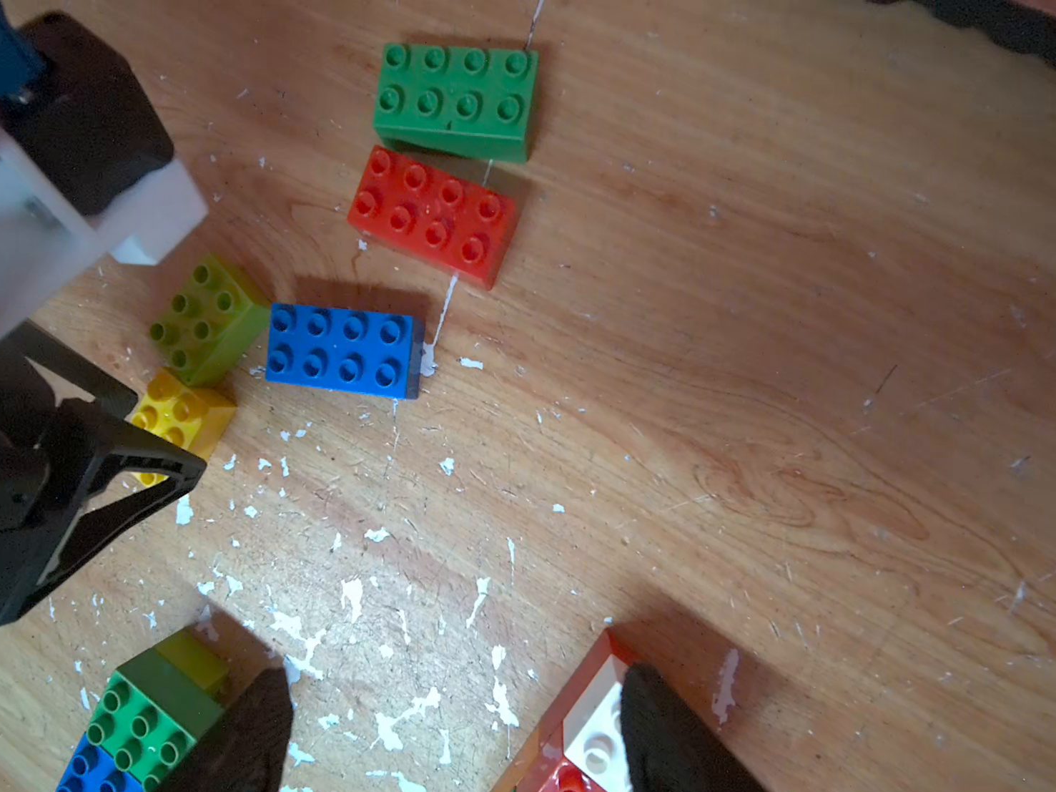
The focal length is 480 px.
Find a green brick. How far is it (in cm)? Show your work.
Location: (455, 96)
Opposite edges: (378, 90), (531, 108)
Apparent size = sqrt((531 - 378)**2 + (108 - 90)**2) = 154 px
Real size ~ 6.2 cm
Distance from the camera = focal length * real size / apparent size = 480 * 6.2 / 154 = 19.3 cm
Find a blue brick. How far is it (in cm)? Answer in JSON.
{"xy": [337, 350], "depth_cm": 20.5}
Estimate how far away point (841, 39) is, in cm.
18.2
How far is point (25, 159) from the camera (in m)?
0.12
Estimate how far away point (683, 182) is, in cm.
19.4
